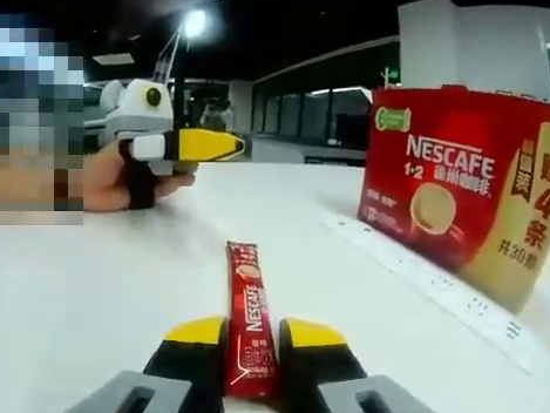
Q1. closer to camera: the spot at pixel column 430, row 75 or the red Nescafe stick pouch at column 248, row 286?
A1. The red Nescafe stick pouch at column 248, row 286, I think.

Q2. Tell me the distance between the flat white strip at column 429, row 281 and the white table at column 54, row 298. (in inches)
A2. 11.2 in or so.

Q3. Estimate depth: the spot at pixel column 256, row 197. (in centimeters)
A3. I'd estimate 37.4 cm.

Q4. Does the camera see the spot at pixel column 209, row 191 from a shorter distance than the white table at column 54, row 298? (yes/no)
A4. no

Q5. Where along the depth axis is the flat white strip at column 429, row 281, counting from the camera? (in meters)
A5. Roughly 0.177 m.

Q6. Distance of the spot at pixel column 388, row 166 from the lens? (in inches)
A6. The depth is 10.2 in.

